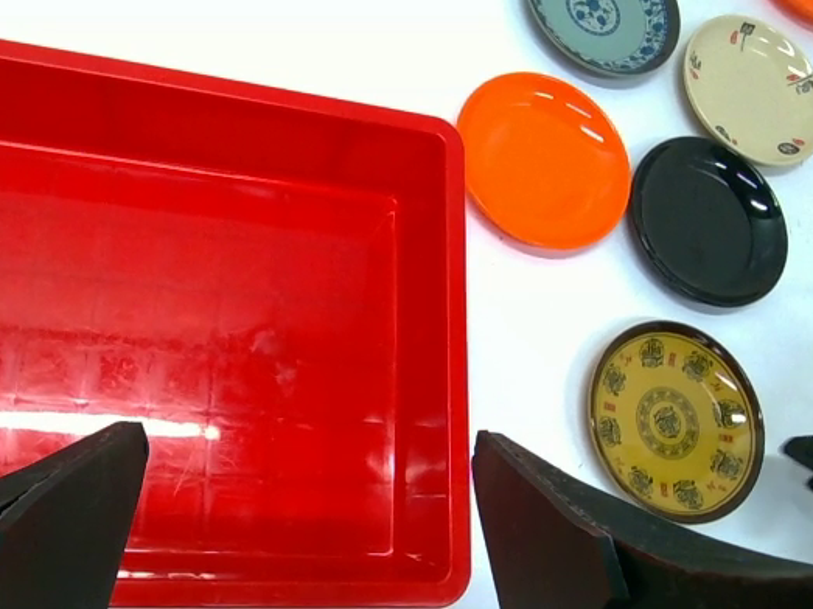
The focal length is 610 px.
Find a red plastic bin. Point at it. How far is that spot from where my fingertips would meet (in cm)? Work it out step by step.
Where the fingertips would meet: at (304, 440), depth: about 14.9 cm
Red plastic bin: at (83, 241), depth: about 38.6 cm
Ahead = object depth - fingertip depth = 38.6 - 14.9 = 23.7 cm
Right of the fingertips: about -15.0 cm
Down from the fingertips: about -10.0 cm
Distance = sqrt(ahead^2 + right^2 + down^2) = sqrt(23.7^2 + (-15.0)^2 + (-10.0)^2) = 29.8 cm
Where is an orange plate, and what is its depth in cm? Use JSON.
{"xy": [549, 165], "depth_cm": 48.0}
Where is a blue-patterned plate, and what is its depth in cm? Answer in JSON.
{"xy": [617, 33], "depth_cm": 53.1}
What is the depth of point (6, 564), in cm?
8.8
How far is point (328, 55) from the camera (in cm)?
46.1
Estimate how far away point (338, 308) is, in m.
0.415
